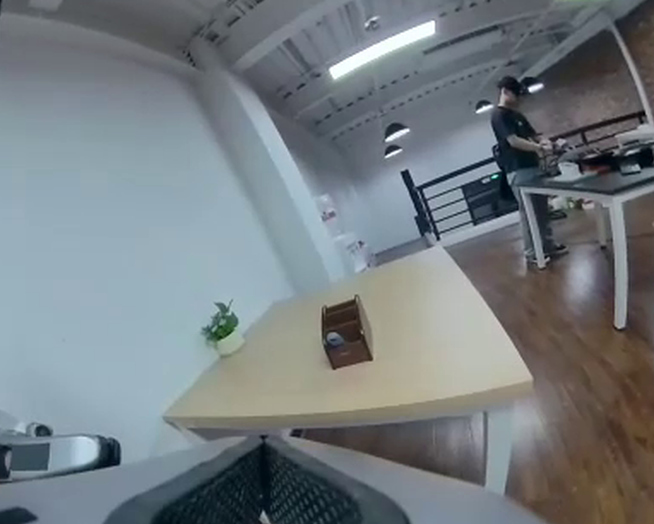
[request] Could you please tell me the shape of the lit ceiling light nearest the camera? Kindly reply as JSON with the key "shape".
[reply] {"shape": "long, thin rectangle"}
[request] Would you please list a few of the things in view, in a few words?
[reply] Tables, potted plant, brown organizer, person, railing, lamps
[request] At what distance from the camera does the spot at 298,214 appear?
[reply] Roughly 1.90 m from the viewpoint.
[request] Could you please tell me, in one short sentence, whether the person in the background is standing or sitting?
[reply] The person is standing.
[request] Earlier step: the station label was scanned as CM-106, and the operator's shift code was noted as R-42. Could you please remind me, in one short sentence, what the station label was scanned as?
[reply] The station label was scanned as CM-106.
